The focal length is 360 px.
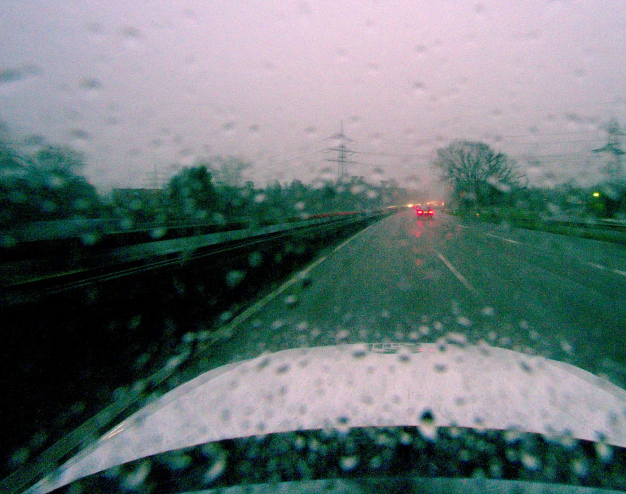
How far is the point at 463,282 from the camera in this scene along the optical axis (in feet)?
23.3

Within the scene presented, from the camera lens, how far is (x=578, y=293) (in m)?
5.74

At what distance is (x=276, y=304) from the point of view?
6.10m

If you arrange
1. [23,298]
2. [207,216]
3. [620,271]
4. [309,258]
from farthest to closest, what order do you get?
[207,216], [309,258], [620,271], [23,298]

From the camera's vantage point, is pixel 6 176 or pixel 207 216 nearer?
pixel 6 176

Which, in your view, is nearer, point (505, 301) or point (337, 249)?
point (505, 301)

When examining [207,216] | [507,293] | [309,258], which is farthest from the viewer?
[207,216]

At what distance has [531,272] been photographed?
761 cm

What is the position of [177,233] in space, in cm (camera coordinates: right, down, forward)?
(-212, -24, 645)

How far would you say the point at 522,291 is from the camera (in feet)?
19.8

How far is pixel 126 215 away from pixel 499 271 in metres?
33.2

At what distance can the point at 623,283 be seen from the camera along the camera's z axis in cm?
615

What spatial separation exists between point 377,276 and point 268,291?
248 centimetres

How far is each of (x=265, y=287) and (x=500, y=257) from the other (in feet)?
22.9

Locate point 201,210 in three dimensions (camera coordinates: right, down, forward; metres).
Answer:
(-12.71, -4.42, 46.39)

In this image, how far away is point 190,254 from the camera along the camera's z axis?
7.70 meters

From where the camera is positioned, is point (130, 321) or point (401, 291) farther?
point (401, 291)

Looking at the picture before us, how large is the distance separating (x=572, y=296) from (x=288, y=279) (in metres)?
5.47

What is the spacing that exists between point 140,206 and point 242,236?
3020 centimetres

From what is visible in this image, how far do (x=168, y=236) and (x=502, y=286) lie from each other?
5.90 meters

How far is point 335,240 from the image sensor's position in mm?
16945

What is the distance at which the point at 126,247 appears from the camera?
17.6 feet

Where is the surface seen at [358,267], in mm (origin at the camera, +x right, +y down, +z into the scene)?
(1209, 502, 9449)
